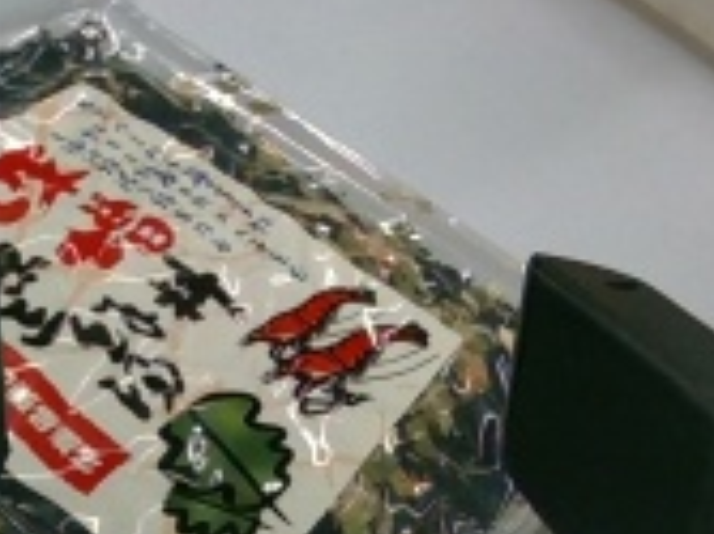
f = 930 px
How far away from the viewer does the spot at pixel (408, 420) sit? Use inches. Roughly is fine. Reply in plain English.
The spot at pixel (408, 420) appears at a camera distance of 8 in.
So is the spot at pixel (318, 412) further from the camera than 3.3 in, would you say?
yes
Let me know the depth of the spot at pixel (339, 241). Use inches. Roughly is fine. Reply in plain English.
The z-distance from the camera to the spot at pixel (339, 241) is 9 in.
